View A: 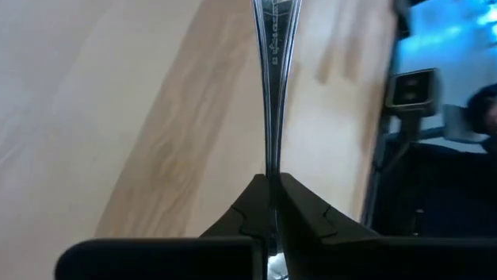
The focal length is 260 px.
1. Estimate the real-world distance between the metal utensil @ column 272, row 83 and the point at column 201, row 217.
10.9 centimetres
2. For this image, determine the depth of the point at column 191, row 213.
16.2 centimetres
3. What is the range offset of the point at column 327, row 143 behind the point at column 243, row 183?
5.7 centimetres
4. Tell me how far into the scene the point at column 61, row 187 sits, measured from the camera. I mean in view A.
12.4 centimetres
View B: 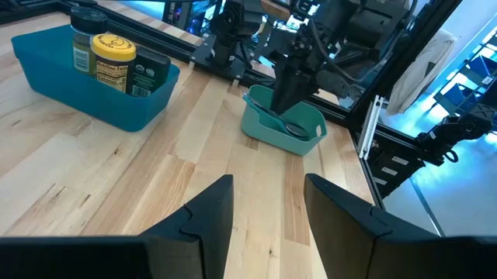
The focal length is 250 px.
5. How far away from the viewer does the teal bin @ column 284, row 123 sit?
47.1 centimetres
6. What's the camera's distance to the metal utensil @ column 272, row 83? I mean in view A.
9.1 centimetres
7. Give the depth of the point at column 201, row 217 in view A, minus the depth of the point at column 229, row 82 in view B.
-42.3 centimetres
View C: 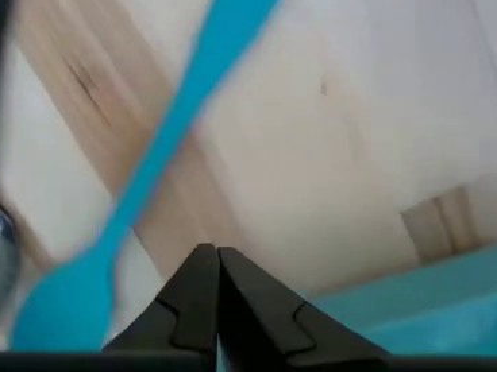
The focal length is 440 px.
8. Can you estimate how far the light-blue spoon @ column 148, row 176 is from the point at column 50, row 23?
6.1 centimetres
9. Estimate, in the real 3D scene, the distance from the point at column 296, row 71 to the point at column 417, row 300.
8.4 centimetres
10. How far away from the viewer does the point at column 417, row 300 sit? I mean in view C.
15.3 centimetres
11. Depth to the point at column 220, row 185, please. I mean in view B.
9.2 centimetres
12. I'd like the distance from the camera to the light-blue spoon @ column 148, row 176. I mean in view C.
15.7 centimetres
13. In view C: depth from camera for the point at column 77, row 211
15.9 centimetres
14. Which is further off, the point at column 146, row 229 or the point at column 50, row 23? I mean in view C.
the point at column 146, row 229
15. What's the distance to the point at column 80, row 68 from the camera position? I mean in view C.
14.4 centimetres
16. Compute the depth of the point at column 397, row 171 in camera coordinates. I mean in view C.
16.3 centimetres
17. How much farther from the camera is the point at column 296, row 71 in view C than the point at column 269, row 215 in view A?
7.8 centimetres
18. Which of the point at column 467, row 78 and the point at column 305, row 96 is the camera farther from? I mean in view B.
the point at column 467, row 78
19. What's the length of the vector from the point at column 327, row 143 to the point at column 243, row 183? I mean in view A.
10.1 centimetres
